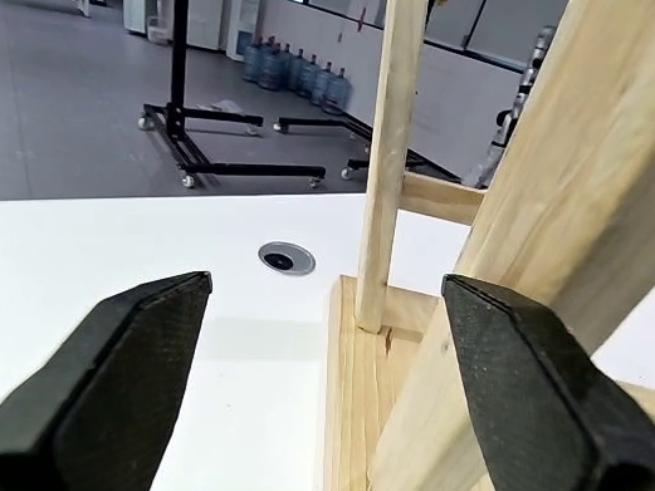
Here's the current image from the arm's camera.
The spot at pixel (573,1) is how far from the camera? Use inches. Approximately 3.8 in
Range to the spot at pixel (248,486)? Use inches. Approximately 7.7 in
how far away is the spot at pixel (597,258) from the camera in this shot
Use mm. Approximately 82 mm
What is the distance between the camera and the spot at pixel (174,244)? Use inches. Approximately 14.1 in
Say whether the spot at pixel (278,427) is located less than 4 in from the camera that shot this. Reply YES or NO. NO
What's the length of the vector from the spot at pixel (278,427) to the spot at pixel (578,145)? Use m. Approximately 0.210 m
